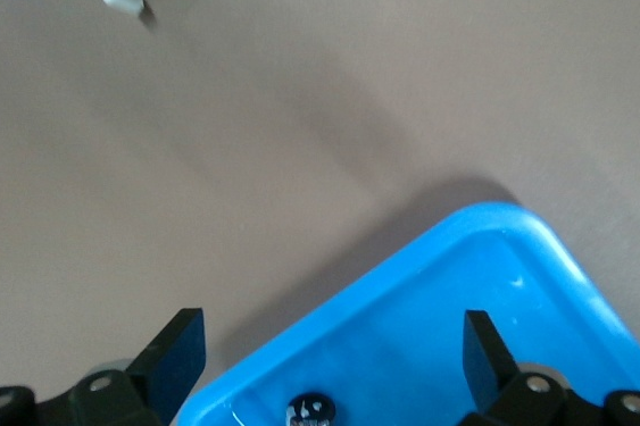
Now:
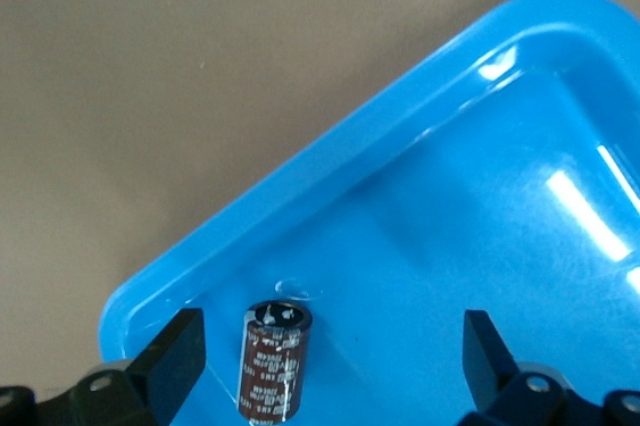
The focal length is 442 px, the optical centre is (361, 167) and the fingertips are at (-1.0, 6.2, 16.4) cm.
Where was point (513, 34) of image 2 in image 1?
[466, 230]
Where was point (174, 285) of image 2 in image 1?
[231, 395]
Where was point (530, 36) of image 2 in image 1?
[478, 230]
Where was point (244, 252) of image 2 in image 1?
[285, 366]
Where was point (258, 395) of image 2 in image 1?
out of view
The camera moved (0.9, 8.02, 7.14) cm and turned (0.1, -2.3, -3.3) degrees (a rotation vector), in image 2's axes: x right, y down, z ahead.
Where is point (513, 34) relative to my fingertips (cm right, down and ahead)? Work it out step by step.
Same point in image 1: (466, 230)
Lens distortion: small
With the camera's turn undone = (466, 230) rotated by (-0.1, 2.3, 3.3) degrees = (481, 238)
Shift in y = 238 - 34 = 204 px
Pixels from centre = 238 - 167 = 71 px
Depth = (focal length * move down - pixels from centre * move ahead) / shift = (442 * 8.02 - 71 * 7.14) / 204 = (3544.84 - 506.94) / 204 = 3037.9 / 204 = 14.9 cm
Right of the camera = (x - centre x) * depth / focal length = (513 - 361) * 14.9 / 442 = 5.1 cm
Down from the camera = (y - centre y) * depth / focal length = (34 - 167) * 14.9 / 442 = -4.5 cm
From the fingertips = (right, down, depth) - fingertips = (5.1, -4.5, 14.9) - (-1.0, 6.2, 16.4) = (6.1, -10.7, -1.5) cm
Between the fingers? no
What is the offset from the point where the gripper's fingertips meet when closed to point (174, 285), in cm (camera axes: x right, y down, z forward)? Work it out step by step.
Same point in image 1: (231, 395)
Lens distortion: small
With the camera's turn undone = (231, 395) rotated by (-0.1, 2.3, 3.3) degrees = (237, 386)
Shift in y = 386 - 285 = 101 px
Pixels from centre = 386 - 167 = 219 px
Depth = (focal length * move down - pixels from centre * move ahead) / shift = (442 * 8.02 - 219 * 7.14) / 101 = (3544.84 - 1563.66) / 101 = 1981.18 / 101 = 19.6 cm
Right of the camera = (x - centre x) * depth / focal length = (174 - 361) * 19.6 / 442 = -8.3 cm
Down from the camera = (y - centre y) * depth / focal length = (285 - 167) * 19.6 / 442 = 5.2 cm
From the fingertips = (right, down, depth) - fingertips = (-8.3, 5.2, 19.6) - (-1.0, 6.2, 16.4) = (-7.3, -1.0, 3.2) cm
Between the fingers? no
